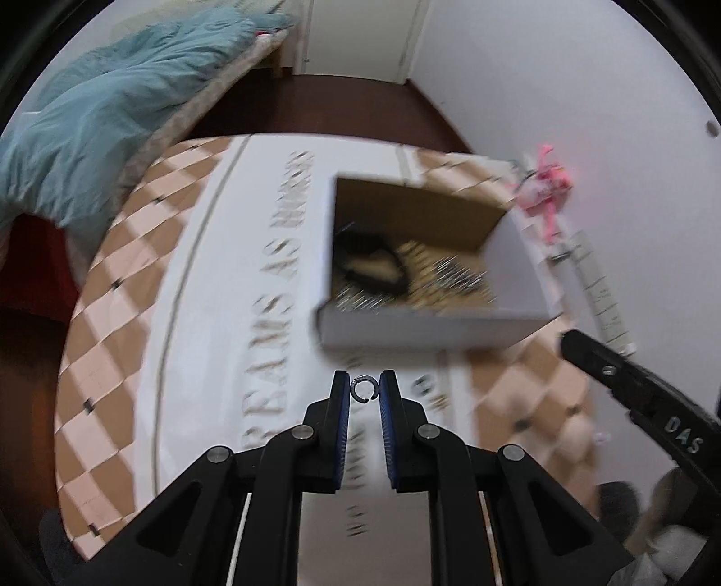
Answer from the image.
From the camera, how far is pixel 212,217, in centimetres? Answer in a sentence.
From where the picture was taken, pixel 212,217 is about 24.9 centimetres away.
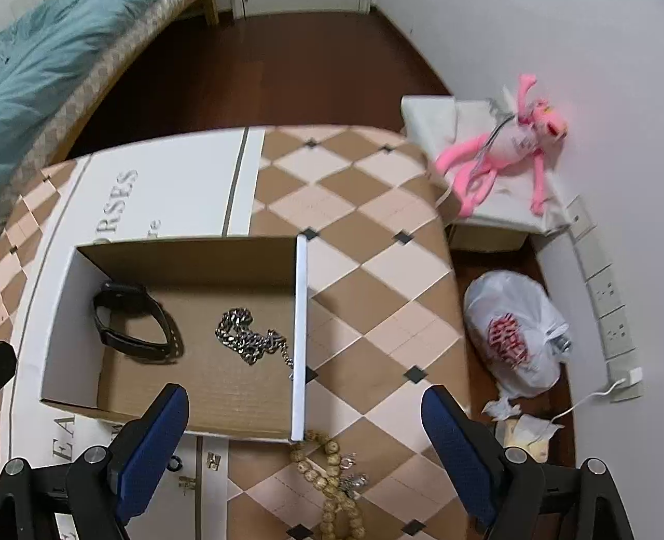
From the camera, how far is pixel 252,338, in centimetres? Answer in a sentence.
From where the picture was taken, pixel 252,338 is about 23.0 centimetres away.
